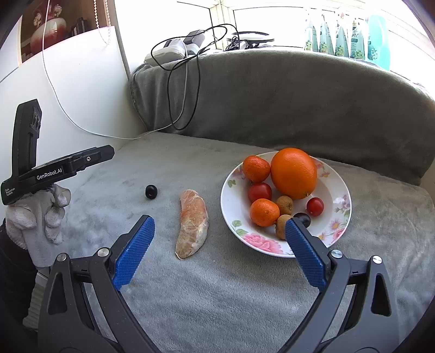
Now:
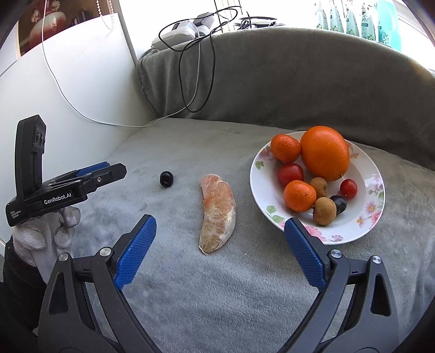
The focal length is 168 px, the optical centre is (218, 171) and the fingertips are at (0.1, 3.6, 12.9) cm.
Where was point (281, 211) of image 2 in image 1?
[246, 225]
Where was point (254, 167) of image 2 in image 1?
[225, 185]
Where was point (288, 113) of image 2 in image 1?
[267, 132]
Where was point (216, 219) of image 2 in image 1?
[190, 229]
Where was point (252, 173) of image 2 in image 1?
[224, 190]
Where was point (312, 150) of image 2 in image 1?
[279, 172]
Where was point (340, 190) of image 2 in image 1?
[306, 208]
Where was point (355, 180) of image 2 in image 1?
[322, 198]
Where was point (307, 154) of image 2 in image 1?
[276, 175]
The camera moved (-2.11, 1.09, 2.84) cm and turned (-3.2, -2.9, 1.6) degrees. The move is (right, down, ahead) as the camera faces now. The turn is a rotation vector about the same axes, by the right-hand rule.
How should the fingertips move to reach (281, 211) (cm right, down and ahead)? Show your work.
In image 1: (246, 225)
Lens distortion: too large to triangulate
Depth by eye ≈ 16.4 cm
Right of the camera ≈ 6.7 cm
Down from the camera ≈ 4.2 cm
Offset = (right, down, depth) − fingertips = (6.7, 4.2, 16.4) − (0.1, 3.6, 12.9) = (6.6, 0.6, 3.5) cm
Between the fingers? no
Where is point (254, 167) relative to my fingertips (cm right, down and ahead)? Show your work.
In image 1: (225, 185)
Lens distortion: small
With the camera's turn undone = (225, 185) rotated by (3.2, 2.9, -1.6) degrees = (234, 175)
Disparity in x = 234 − 254 = -20 px
Pixels from centre = 234 − 218 = 16 px
Depth = (focal length × move right − pixels from centre × move ahead) ÷ disparity = (168 × (-2.11) − 16 × 2.84) ÷ (-20) = (-354.48 − 45.44) ÷ (-20) = -399.92 ÷ (-20) = 20.0 cm
Right of the camera = (x − centre x) × depth ÷ focal length = (254 − 218) × 20.0 ÷ 168 = 4.3 cm
Down from the camera = (y − centre y) × depth ÷ focal length = (167 − 171) × 20.0 ÷ 168 = -0.5 cm
Offset = (right, down, depth) − fingertips = (4.3, -0.5, 20.0) − (0.1, 3.6, 12.9) = (4.2, -4.1, 7.1) cm
Between the fingers? no
